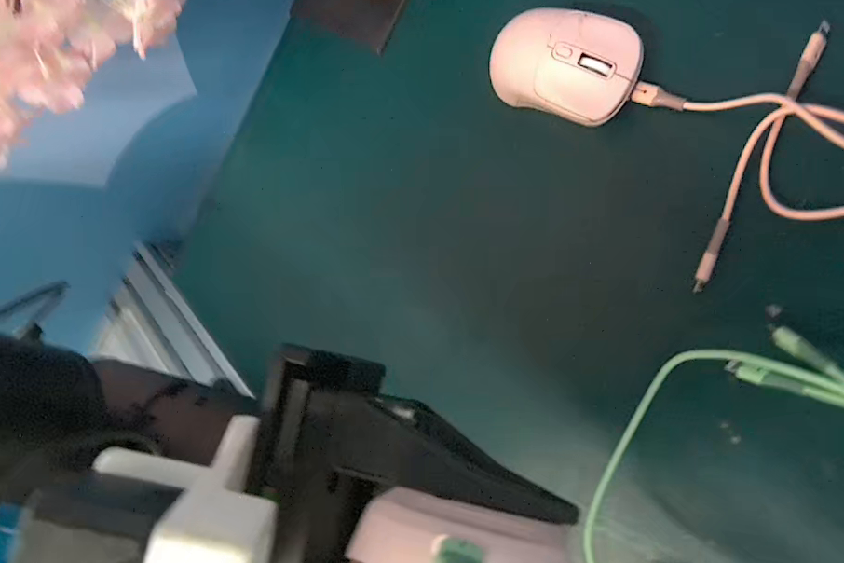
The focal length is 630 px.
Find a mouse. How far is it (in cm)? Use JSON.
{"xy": [563, 55], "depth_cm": 37.7}
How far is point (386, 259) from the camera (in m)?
0.475
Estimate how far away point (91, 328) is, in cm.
71.6
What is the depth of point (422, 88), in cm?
48.7
